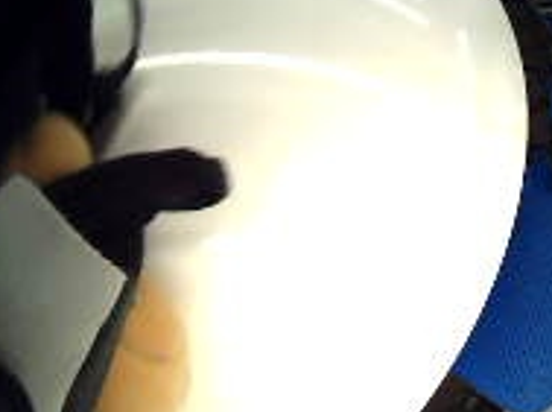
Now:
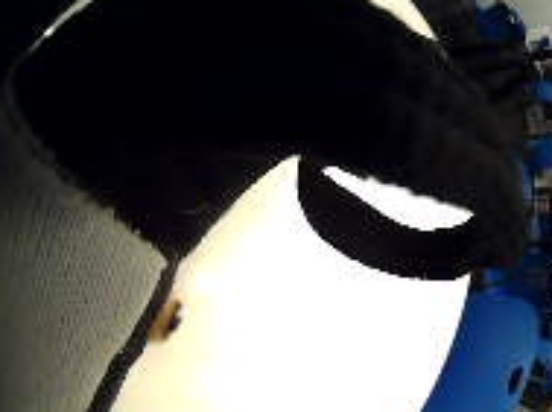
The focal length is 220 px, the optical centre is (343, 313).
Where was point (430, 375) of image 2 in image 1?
[493, 239]
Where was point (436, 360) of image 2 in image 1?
[501, 208]
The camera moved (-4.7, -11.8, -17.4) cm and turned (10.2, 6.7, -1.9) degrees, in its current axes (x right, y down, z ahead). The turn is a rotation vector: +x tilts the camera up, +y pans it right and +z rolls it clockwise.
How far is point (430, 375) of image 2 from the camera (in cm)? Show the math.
Same point in image 1: (493, 239)
Lens distortion: too large to triangulate
Estimated depth ≈ 31.8 cm
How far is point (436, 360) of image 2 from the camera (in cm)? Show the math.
Same point in image 1: (501, 208)
Lens distortion: too large to triangulate
Estimated depth ≈ 31.8 cm
